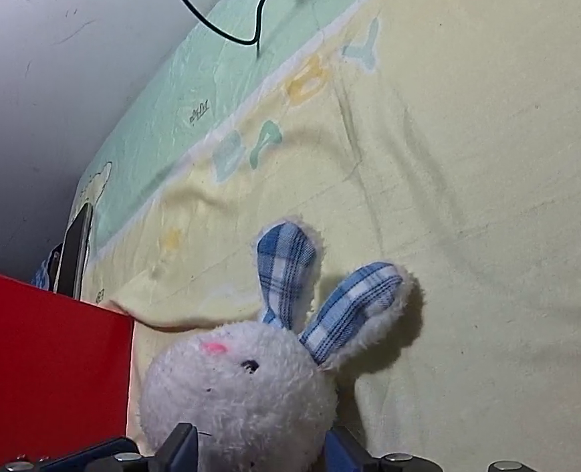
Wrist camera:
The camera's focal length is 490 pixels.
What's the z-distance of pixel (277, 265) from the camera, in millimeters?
That's 180 millimeters.
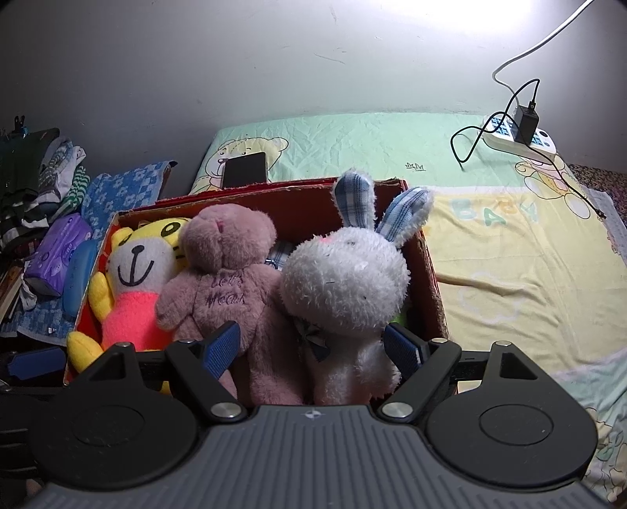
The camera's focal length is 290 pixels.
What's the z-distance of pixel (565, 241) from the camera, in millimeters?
That's 332 millimeters.
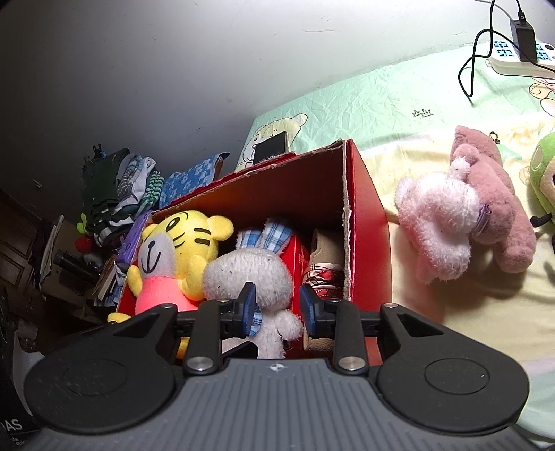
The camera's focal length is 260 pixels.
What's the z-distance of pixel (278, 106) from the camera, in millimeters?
That's 588 millimeters.
